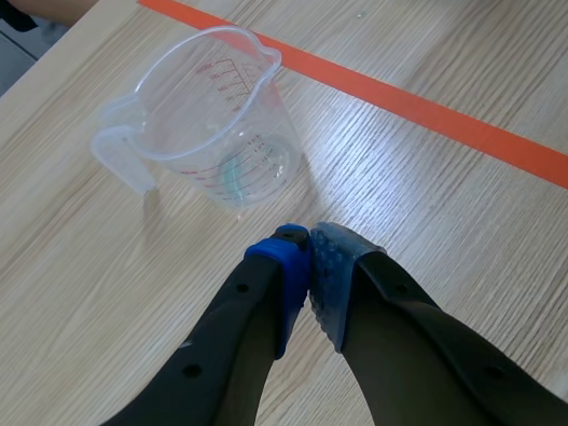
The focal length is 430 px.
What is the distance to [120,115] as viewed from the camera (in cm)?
26.0

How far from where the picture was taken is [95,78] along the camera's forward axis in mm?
430

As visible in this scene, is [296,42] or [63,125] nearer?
[296,42]

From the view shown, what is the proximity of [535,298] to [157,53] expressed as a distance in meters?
0.378

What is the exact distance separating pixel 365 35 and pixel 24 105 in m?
0.365

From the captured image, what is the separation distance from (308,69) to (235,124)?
152 mm

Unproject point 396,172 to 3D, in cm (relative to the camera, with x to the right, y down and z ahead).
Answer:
(7.1, -2.6, 27.2)

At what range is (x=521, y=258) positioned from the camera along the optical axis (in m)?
0.225

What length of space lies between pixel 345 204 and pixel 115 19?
36.5cm

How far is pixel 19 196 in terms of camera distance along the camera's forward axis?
0.383m

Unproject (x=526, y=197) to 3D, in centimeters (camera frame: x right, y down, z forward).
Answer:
(13.6, -0.8, 23.9)

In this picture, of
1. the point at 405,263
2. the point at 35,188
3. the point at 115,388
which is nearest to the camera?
the point at 405,263

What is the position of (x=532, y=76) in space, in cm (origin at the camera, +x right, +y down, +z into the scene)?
(15.9, -8.7, 27.3)

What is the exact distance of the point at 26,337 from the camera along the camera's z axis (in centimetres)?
30.7

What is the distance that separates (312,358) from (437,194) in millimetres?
122

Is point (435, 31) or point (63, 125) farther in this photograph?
point (63, 125)

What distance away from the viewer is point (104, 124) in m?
0.261

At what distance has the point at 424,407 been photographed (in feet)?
0.237

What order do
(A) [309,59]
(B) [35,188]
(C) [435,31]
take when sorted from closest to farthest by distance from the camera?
(C) [435,31]
(A) [309,59]
(B) [35,188]

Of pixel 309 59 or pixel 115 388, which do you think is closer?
pixel 115 388

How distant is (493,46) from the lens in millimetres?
293

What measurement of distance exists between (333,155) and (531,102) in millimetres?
126

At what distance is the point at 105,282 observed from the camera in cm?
30.7
